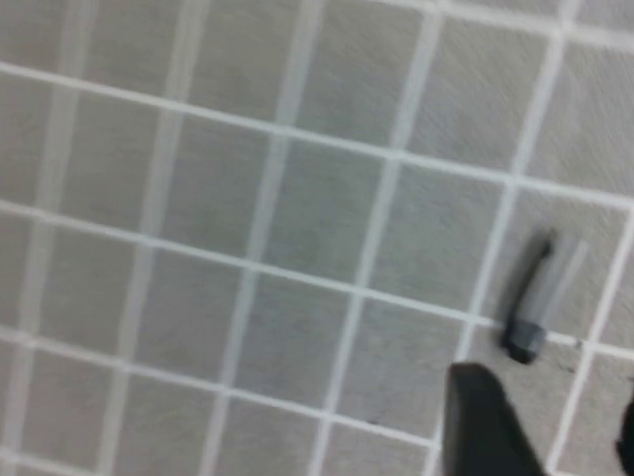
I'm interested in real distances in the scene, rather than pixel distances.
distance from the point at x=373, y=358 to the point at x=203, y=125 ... 0.10 m
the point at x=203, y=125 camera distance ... 0.21 m
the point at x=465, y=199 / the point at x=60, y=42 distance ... 0.15 m
